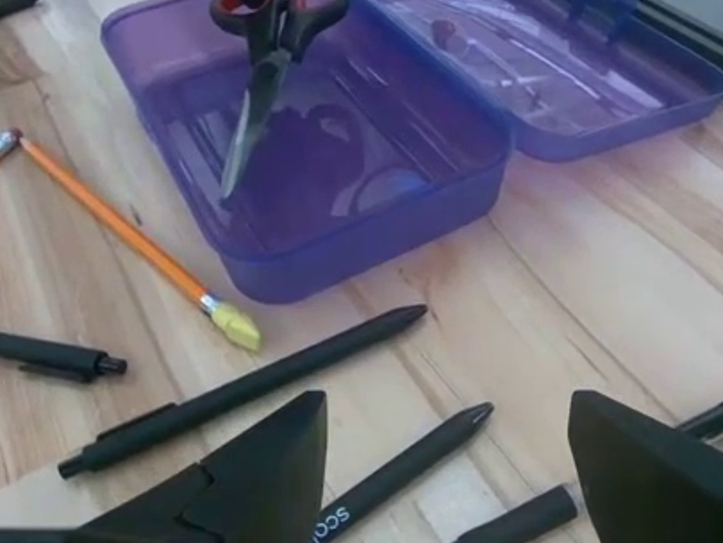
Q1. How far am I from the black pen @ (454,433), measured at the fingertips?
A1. 9.8 cm

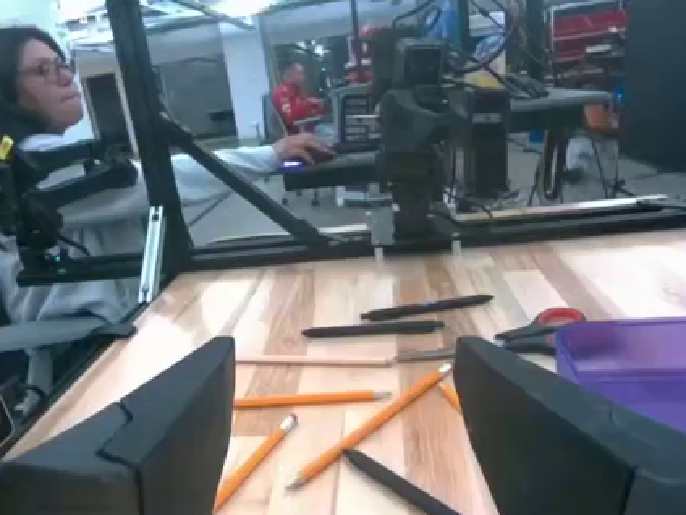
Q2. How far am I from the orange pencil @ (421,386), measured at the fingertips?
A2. 33.9 cm

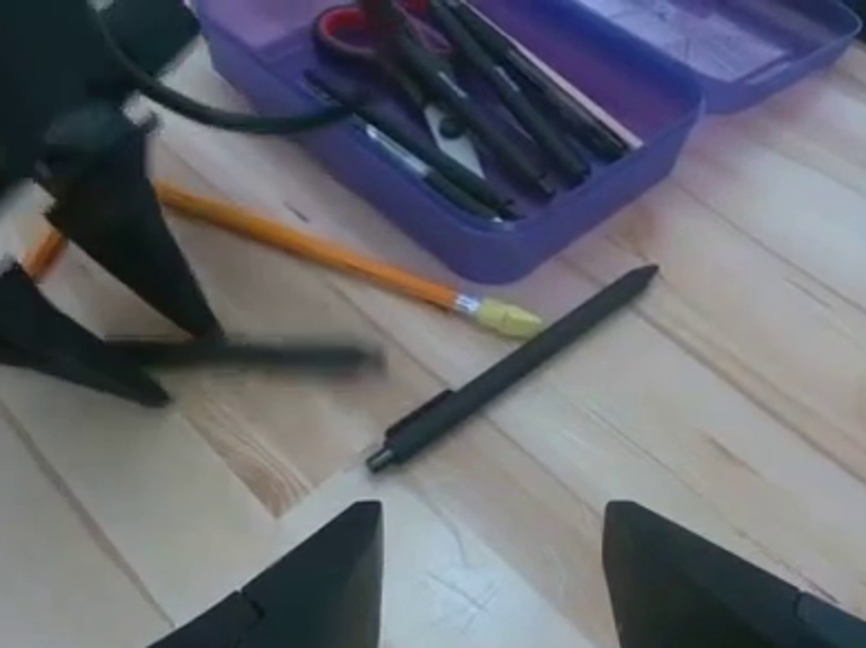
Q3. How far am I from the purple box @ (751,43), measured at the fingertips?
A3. 38.7 cm

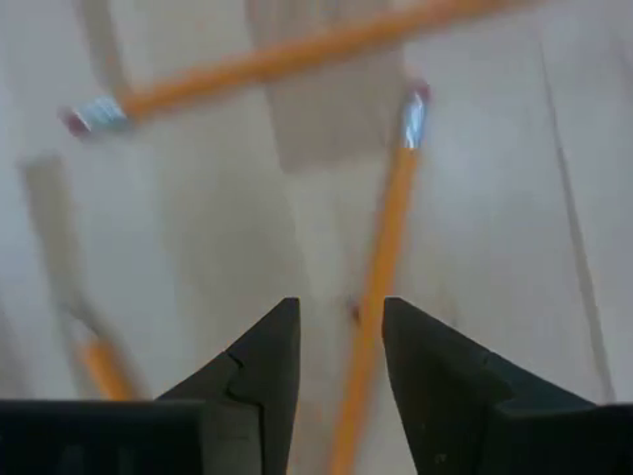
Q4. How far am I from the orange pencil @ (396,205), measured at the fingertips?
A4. 4.7 cm

